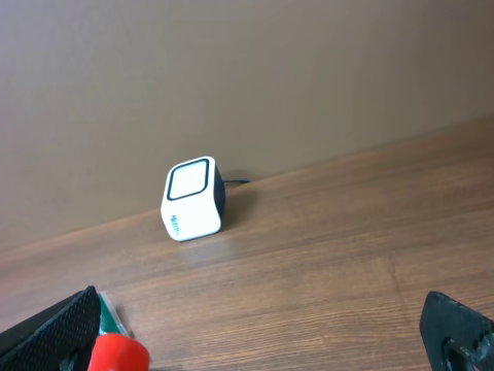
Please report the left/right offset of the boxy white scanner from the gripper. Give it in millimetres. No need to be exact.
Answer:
104 mm to the left
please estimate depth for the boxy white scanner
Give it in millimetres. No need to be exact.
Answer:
~508 mm
